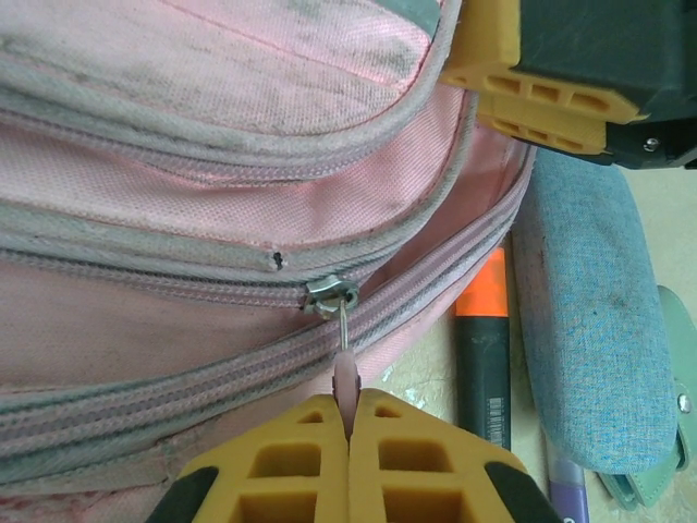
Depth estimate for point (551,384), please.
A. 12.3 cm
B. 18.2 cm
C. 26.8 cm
B
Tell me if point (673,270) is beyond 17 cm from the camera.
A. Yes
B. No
A
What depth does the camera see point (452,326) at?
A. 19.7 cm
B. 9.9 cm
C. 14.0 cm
A
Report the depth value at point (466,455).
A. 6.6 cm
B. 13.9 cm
A
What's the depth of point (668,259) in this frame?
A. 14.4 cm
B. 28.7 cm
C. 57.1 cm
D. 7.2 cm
B
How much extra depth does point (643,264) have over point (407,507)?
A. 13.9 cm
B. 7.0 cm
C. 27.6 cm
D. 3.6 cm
A
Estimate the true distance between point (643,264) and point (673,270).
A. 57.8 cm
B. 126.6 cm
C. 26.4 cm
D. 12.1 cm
D
